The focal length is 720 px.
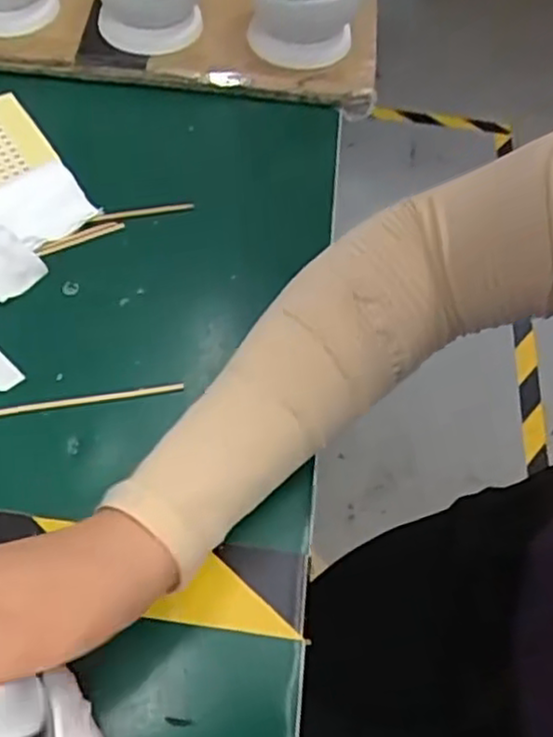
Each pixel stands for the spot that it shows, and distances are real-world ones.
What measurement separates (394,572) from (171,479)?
290mm

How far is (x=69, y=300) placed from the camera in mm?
395

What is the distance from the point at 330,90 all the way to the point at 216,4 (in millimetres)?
174

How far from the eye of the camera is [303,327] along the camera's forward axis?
1.053 feet

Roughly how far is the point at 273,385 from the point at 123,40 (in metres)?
0.339

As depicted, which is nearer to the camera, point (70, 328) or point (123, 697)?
point (123, 697)

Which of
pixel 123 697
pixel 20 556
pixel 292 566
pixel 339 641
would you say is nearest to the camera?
pixel 20 556

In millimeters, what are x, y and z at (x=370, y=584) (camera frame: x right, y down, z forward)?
(65, 152, 503)

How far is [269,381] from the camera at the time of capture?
30.2 cm

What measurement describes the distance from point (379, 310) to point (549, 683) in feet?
0.790

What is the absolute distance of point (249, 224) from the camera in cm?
56.3

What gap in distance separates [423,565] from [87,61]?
0.416m

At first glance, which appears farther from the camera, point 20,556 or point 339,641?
point 339,641

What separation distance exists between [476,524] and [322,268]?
0.844 feet

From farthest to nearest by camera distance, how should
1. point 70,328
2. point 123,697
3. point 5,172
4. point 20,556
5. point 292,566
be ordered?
point 5,172 → point 70,328 → point 292,566 → point 123,697 → point 20,556

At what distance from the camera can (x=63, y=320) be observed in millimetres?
386

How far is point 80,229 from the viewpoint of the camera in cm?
41.9

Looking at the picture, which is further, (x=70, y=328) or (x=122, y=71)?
(x=122, y=71)

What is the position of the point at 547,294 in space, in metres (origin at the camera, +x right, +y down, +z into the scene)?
(0.112, -0.030, 0.313)

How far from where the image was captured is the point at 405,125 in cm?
181.0

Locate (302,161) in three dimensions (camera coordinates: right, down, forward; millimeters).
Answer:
(17, -151, 544)

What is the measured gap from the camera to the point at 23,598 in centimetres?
21.7

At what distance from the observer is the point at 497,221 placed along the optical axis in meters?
0.312
